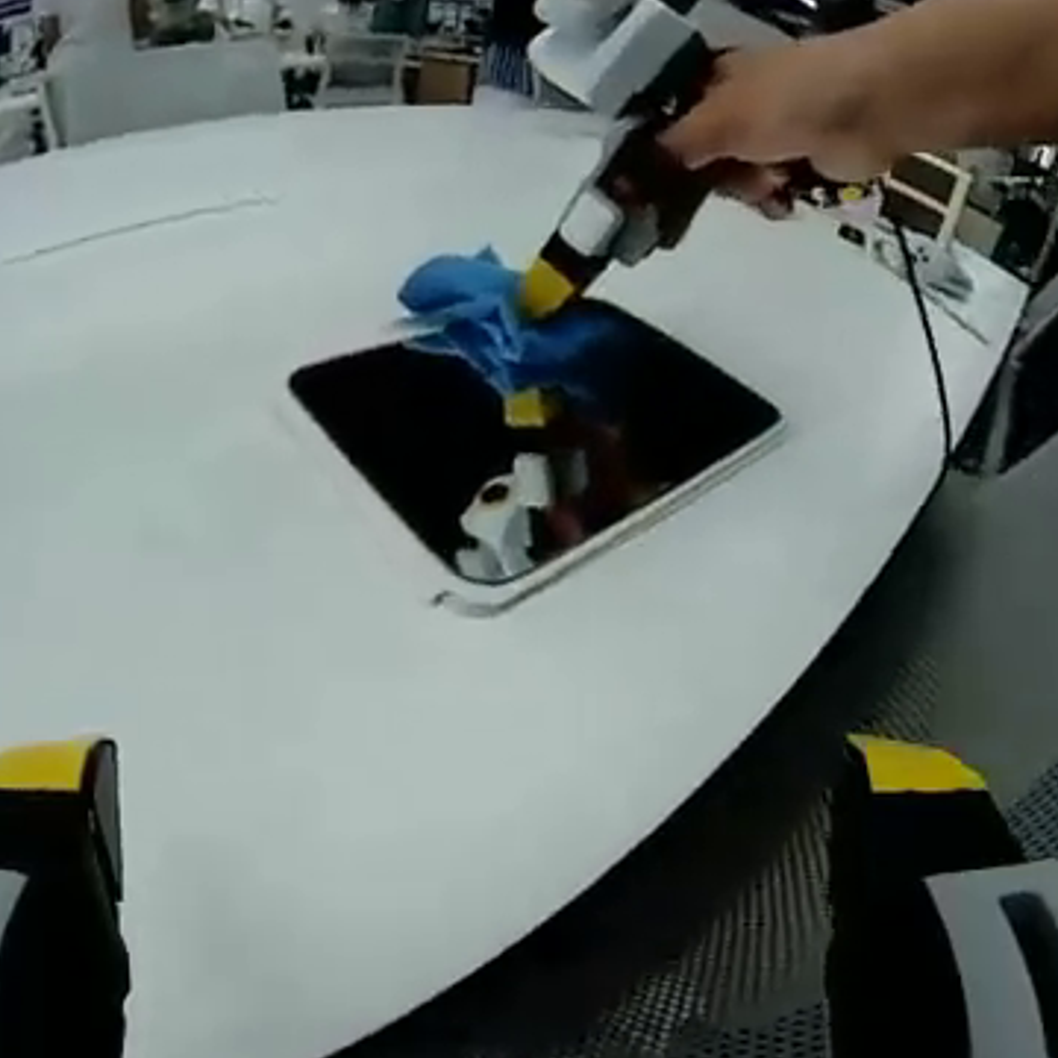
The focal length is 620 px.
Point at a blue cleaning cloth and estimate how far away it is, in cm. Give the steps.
Location: (465, 298)
Edge pixels: (411, 276), (595, 375)
Apparent size = sqrt((595 - 411)^2 + (375 - 276)^2) = 209 px
True size: about 12.1 cm
Depth = focal length * true size / apparent size = 620 * 12.1 / 209 = 35.9 cm
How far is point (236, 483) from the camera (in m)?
0.256
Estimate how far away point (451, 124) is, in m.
0.971
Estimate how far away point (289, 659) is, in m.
0.198
